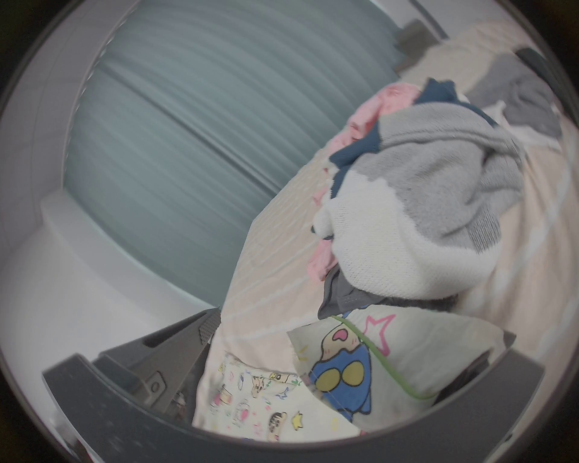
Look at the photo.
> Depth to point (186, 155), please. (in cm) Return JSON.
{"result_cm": 94}
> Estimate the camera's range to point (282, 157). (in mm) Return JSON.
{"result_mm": 994}
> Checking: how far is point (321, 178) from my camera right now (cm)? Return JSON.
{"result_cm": 50}
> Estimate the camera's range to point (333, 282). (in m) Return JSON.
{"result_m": 0.19}
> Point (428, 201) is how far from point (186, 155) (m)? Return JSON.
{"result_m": 1.31}
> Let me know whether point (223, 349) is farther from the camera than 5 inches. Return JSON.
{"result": true}
